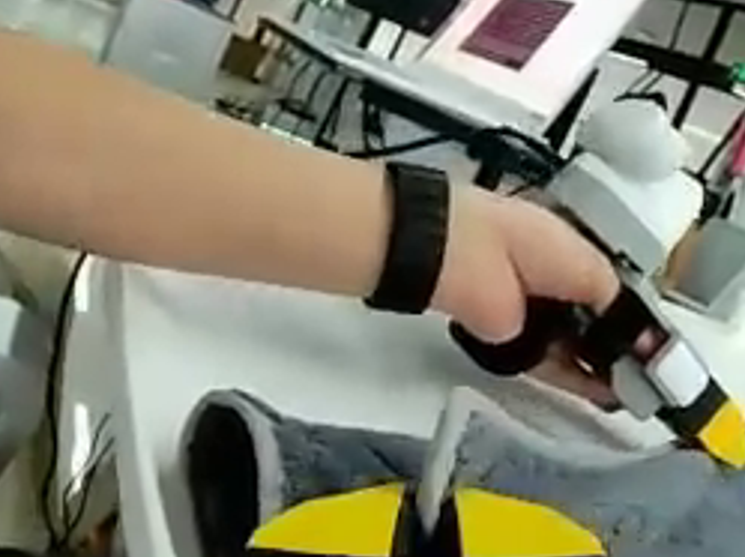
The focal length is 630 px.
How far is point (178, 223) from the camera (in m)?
0.229
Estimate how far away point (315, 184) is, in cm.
24.7
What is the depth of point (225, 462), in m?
0.155
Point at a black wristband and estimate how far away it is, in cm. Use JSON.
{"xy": [417, 187], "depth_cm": 25.6}
